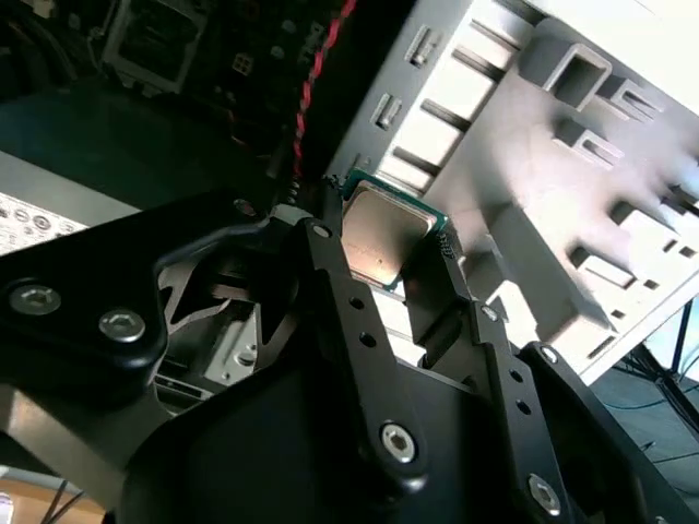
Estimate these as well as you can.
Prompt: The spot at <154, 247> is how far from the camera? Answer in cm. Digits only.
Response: 8

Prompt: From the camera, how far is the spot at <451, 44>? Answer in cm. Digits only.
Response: 13

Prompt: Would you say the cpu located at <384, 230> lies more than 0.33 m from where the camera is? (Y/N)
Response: N

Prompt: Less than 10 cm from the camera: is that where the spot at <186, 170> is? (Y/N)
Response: N

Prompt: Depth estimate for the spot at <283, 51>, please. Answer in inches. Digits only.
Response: 11

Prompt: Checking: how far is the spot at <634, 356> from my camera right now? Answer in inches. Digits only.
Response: 52

